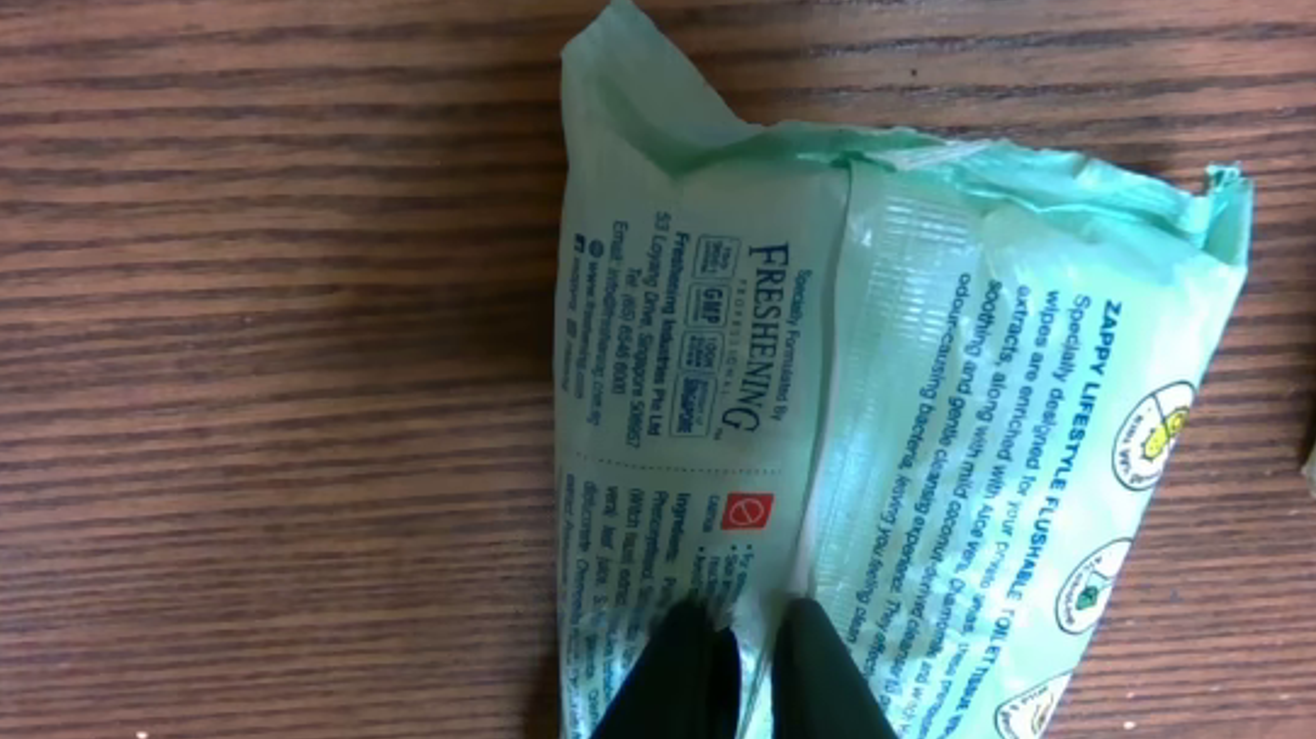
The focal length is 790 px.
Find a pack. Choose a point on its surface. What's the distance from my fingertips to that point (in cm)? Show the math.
Where the fingertips would meet: pixel (717, 646), depth ≈ 9.5 cm
Pack: pixel (920, 390), depth ≈ 8.0 cm
Forward = object depth - fingertip depth = 8.0 - 9.5 = -1.5 cm
Right of the fingertips ≈ 2.1 cm
Down from the fingertips ≈ -3.1 cm
Straight-line distance = √(forward² + right² + down²) = √((-1.5)² + 2.1² + (-3.1)²) = 4.0 cm
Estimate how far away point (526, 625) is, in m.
0.13
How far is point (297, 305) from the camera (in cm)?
10.7
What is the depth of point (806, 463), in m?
0.08
